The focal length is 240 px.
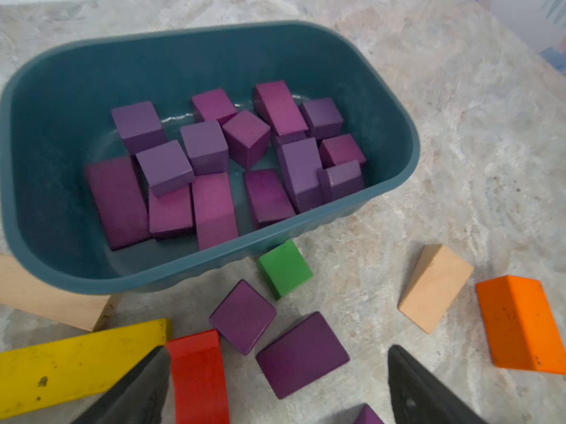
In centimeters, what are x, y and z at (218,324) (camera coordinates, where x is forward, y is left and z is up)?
(13.8, 3.7, -6.1)

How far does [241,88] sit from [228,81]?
0.048 ft

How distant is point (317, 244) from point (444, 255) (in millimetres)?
96

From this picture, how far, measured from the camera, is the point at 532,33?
44.8cm

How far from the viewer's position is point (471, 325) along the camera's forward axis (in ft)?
0.624

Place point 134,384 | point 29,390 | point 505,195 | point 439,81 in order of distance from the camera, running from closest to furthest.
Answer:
point 134,384 < point 29,390 < point 505,195 < point 439,81

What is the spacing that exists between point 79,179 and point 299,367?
0.192 meters

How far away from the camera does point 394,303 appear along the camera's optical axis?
0.187 m

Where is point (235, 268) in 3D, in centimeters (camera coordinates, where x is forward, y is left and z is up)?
(17.7, 3.5, -3.9)

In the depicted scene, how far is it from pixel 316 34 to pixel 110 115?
0.181m

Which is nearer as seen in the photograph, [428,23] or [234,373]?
[234,373]

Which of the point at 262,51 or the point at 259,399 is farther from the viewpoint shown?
the point at 262,51

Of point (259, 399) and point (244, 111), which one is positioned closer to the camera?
point (259, 399)

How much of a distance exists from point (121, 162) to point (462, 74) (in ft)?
1.390

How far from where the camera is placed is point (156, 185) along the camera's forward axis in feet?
0.532

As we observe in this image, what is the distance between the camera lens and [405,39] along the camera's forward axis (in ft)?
1.161

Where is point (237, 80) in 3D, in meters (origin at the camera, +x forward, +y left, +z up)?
(0.220, 0.042, 0.111)

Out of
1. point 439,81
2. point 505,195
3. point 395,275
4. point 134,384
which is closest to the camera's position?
point 134,384

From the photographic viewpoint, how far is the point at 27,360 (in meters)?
0.124

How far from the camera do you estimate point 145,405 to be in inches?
2.95

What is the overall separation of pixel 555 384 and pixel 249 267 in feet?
0.797

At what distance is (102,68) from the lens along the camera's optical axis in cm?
17.0

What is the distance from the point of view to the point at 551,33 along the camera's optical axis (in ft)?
1.406
